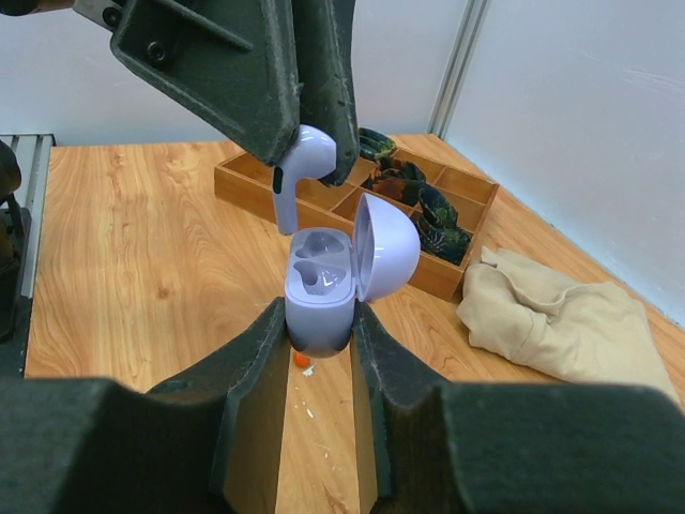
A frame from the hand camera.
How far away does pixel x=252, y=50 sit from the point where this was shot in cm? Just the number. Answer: 11.5
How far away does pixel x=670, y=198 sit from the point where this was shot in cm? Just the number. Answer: 54.7
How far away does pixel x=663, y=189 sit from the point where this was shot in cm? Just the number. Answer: 55.4
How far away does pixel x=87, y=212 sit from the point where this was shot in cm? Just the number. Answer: 51.0
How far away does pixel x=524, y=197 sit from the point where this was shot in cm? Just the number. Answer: 75.3
